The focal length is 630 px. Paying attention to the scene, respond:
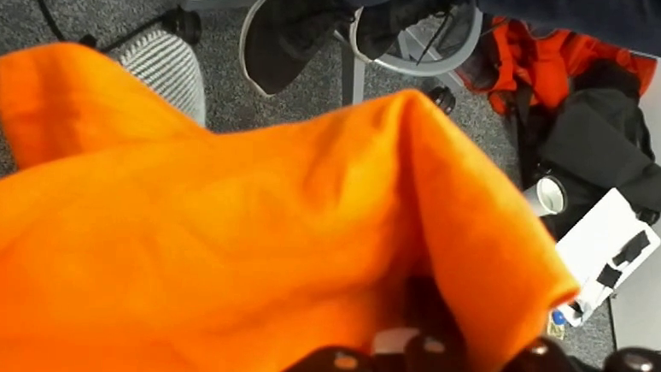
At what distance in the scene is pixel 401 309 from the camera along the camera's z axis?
0.16 meters

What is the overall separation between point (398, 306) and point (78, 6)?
1113 millimetres

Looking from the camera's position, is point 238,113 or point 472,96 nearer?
point 238,113

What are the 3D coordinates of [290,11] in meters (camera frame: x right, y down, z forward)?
(-0.062, -0.274, 1.016)

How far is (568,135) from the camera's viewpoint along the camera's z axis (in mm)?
1541

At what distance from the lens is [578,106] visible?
61.27 inches

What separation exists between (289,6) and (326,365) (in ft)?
3.14

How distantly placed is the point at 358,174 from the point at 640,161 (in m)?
1.54

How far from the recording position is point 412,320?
0.500ft

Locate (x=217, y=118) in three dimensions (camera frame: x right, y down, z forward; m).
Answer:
(-0.215, -0.127, 1.206)

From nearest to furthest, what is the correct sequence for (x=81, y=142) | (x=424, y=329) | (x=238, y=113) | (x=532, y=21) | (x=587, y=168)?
(x=424, y=329) → (x=81, y=142) → (x=532, y=21) → (x=238, y=113) → (x=587, y=168)

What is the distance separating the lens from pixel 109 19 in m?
1.14

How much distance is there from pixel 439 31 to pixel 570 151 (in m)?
0.49

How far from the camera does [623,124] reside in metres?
1.59

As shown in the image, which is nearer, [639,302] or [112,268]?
[112,268]

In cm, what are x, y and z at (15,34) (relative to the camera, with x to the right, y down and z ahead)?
(-51.0, -24.4, 104.5)

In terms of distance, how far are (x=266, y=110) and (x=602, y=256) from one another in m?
0.85

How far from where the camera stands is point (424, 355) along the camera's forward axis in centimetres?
12.2

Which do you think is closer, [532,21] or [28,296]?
[28,296]

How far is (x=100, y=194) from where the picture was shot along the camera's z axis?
0.495ft

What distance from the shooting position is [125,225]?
0.489 ft

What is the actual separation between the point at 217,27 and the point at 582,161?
2.974 feet

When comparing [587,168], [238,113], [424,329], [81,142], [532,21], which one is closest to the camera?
[424,329]
